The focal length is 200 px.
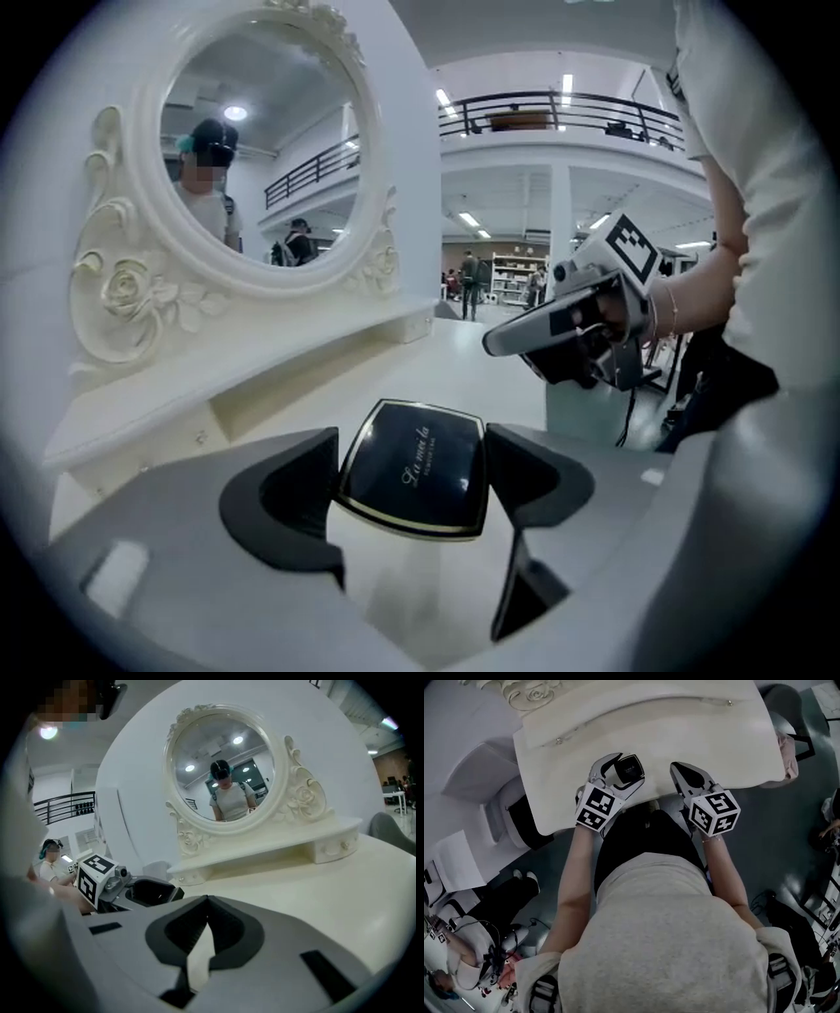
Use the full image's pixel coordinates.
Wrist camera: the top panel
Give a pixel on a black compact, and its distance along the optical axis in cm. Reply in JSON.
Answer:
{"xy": [412, 469], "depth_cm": 8.8}

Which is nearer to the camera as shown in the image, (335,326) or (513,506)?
(513,506)

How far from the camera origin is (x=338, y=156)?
2.84 meters

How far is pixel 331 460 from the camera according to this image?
0.277 ft

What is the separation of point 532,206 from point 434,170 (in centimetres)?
401.4

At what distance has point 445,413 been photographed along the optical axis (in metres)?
0.11

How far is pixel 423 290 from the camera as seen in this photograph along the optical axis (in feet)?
2.59

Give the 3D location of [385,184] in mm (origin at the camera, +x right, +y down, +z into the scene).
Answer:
(-82, -394, 450)

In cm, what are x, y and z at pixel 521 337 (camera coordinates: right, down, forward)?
(8.9, 0.3, 15.6)

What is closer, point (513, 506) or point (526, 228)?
point (513, 506)

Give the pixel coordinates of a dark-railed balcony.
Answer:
(563,113)

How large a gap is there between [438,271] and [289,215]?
4.47m

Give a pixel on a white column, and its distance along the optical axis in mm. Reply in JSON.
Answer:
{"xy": [560, 211], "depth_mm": 1875}

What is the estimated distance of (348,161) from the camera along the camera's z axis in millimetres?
2872

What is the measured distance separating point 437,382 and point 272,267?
0.32m

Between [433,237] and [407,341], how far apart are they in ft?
1.99

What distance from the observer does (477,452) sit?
0.315 ft

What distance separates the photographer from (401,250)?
0.58 metres

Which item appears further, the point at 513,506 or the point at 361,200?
the point at 361,200

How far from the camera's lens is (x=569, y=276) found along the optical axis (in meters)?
0.17
